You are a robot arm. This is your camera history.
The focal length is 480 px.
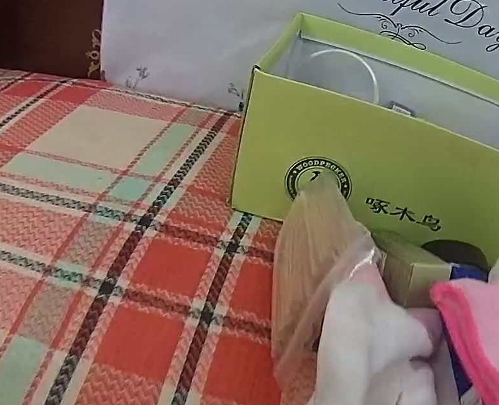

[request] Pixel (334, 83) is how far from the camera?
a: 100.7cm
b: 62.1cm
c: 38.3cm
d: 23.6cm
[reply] c
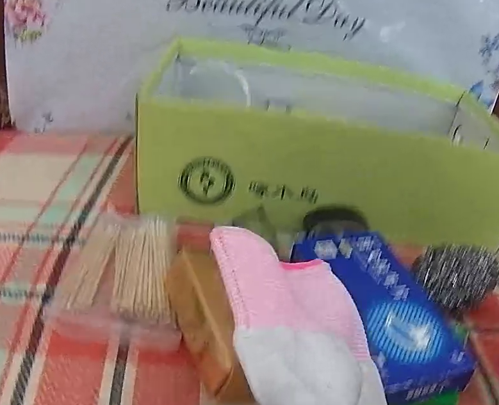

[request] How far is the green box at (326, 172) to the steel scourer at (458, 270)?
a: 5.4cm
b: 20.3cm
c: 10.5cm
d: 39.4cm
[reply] c
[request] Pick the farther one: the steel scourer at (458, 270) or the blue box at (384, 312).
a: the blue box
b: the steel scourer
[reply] b
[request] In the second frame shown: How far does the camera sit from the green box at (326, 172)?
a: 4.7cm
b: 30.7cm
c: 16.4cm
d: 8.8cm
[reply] b
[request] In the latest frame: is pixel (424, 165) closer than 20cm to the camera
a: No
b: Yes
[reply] a
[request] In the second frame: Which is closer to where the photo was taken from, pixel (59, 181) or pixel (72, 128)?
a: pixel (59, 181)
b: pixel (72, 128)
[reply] a
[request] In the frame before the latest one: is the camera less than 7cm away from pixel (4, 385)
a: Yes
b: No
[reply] b
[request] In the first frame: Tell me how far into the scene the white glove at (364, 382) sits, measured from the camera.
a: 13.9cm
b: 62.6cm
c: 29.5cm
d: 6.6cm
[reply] a
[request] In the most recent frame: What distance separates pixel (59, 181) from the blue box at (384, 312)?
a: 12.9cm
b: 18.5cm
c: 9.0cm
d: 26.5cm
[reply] d
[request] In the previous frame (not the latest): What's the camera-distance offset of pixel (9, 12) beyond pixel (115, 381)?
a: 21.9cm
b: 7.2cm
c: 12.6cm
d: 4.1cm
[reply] a
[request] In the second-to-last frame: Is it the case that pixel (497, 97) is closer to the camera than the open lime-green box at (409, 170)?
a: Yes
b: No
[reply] b
